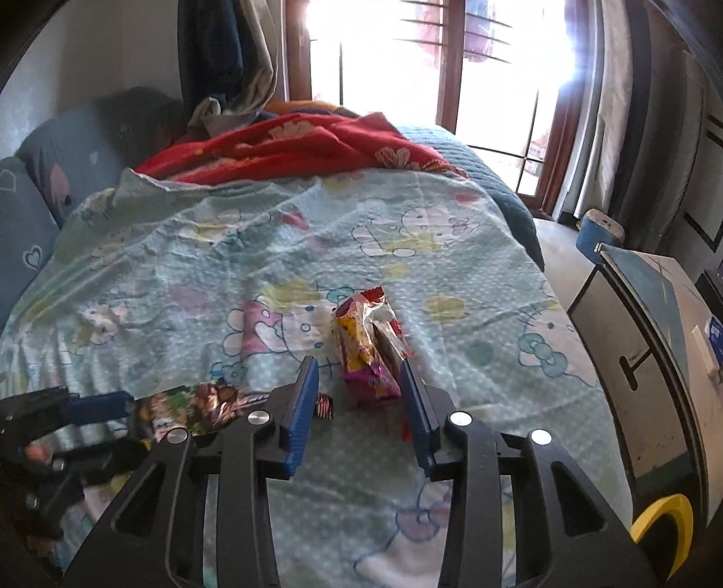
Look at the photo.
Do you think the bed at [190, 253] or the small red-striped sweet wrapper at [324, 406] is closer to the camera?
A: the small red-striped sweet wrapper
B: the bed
A
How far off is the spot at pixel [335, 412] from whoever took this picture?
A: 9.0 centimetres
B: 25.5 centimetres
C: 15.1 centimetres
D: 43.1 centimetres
C
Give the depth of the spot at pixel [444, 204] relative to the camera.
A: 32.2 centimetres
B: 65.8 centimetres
A
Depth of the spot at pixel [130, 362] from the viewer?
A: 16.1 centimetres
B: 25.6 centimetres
A
